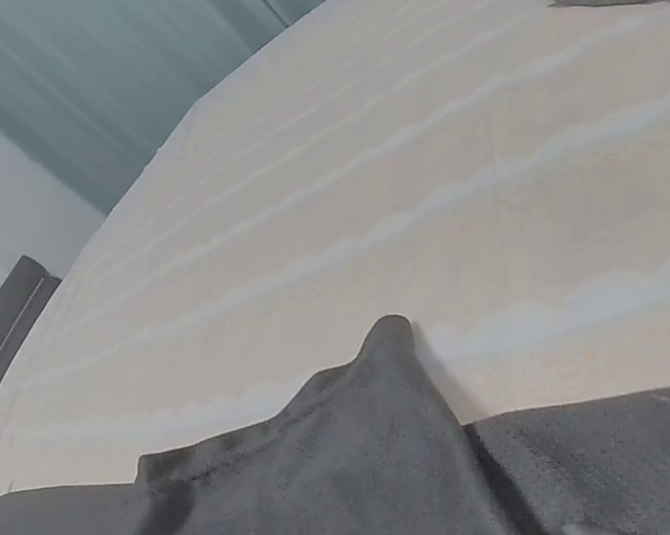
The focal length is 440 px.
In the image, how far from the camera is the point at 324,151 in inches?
12.96

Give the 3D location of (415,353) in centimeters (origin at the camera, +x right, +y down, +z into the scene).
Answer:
(2.7, 2.9, 14.8)

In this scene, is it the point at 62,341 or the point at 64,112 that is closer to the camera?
the point at 62,341

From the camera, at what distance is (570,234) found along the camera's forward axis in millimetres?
135

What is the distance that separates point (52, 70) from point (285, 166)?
83.78 inches

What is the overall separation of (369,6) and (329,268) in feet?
1.916

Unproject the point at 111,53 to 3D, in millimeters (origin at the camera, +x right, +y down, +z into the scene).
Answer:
(-966, -929, 1746)

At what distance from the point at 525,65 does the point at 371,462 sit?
0.217 metres

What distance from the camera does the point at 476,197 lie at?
0.584 feet

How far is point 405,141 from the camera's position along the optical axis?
9.95 inches

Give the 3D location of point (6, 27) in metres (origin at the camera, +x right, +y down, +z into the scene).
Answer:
(-1.488, -1.108, 1.651)

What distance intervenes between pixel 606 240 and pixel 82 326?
61.1 centimetres

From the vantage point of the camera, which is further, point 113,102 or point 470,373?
point 113,102

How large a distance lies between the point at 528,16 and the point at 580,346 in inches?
9.91

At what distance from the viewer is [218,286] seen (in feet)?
0.994

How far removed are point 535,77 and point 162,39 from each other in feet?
6.081

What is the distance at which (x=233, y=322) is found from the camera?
253mm

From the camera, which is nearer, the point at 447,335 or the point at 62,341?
the point at 447,335

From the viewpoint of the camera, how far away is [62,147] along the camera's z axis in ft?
7.186

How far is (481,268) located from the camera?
0.499 feet

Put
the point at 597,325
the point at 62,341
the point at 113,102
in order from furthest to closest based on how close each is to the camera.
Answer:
the point at 113,102 → the point at 62,341 → the point at 597,325

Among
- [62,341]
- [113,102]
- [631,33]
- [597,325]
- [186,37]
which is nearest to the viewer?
[597,325]

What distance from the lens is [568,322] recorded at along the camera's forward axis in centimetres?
11.6
